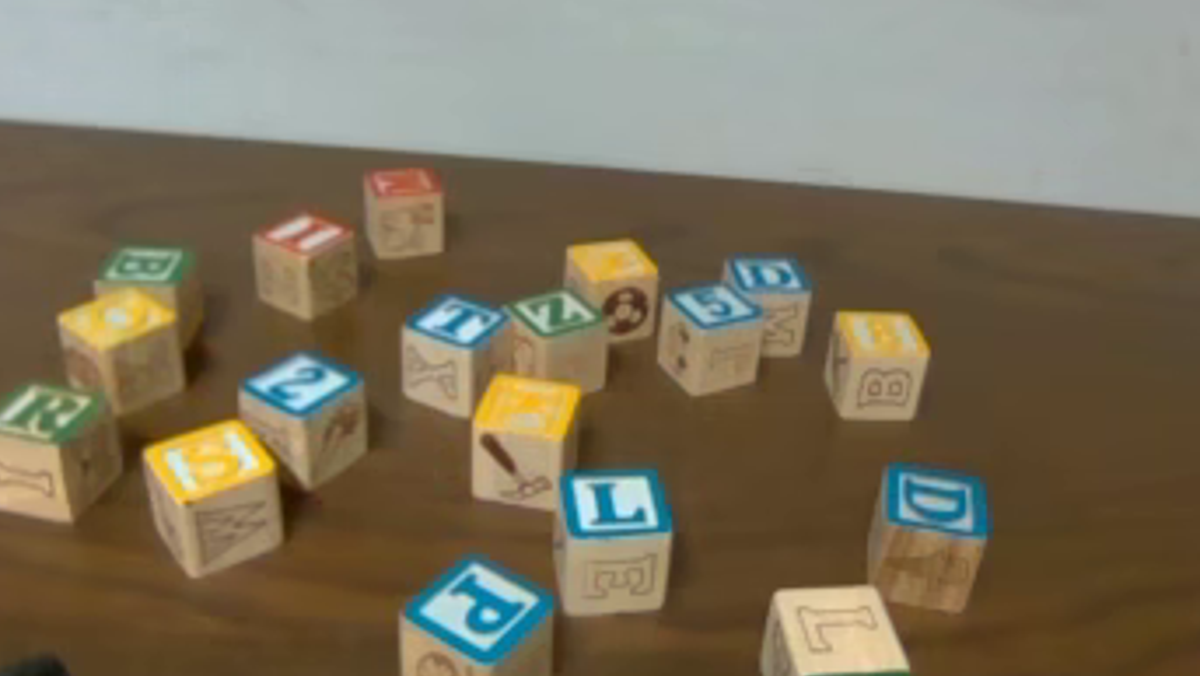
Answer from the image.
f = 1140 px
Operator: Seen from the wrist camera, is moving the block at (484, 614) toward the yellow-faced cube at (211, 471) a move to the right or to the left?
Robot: left
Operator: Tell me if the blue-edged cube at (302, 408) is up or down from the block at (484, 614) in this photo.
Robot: up
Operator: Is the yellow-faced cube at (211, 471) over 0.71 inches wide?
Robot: yep
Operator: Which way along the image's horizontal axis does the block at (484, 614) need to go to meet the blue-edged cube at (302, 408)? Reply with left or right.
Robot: left
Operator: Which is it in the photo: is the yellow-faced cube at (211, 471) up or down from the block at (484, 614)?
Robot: up
